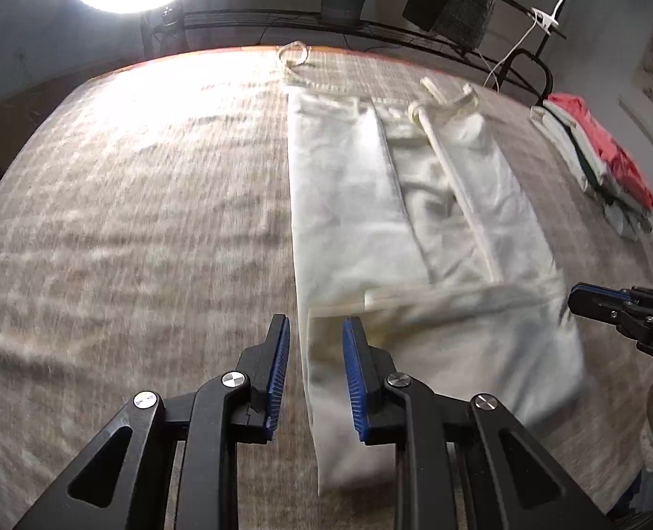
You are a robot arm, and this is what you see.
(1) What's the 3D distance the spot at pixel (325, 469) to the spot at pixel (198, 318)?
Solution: ~10.4 centimeters.
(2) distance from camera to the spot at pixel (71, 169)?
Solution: ~19.3 centimeters.
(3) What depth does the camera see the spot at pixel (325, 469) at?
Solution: ~11.6 centimeters.
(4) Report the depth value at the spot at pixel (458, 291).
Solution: ~16.3 centimeters.
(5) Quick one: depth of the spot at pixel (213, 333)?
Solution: ~14.5 centimeters.
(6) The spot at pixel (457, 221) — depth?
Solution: ~20.6 centimeters.
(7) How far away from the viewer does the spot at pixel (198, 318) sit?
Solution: ~14.8 centimeters.
